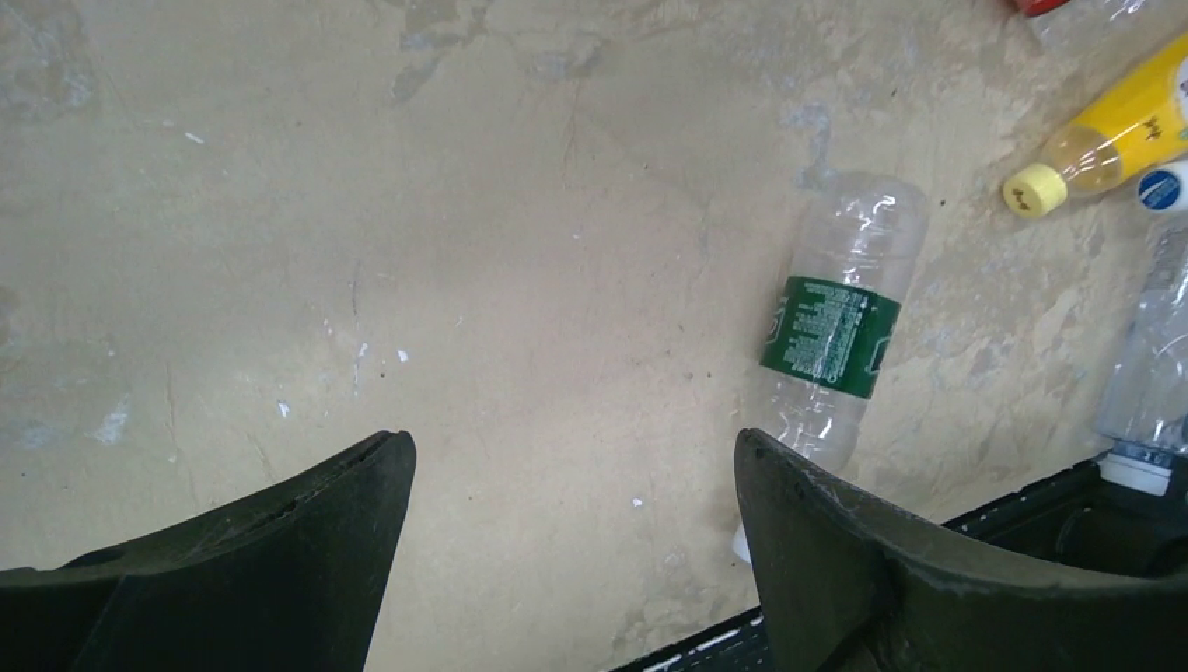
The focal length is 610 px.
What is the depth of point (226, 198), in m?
0.321
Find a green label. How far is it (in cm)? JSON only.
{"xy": [835, 318], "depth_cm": 31.5}
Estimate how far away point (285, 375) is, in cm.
33.3
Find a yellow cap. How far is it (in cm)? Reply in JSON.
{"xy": [1033, 189], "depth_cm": 35.8}
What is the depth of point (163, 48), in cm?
31.0
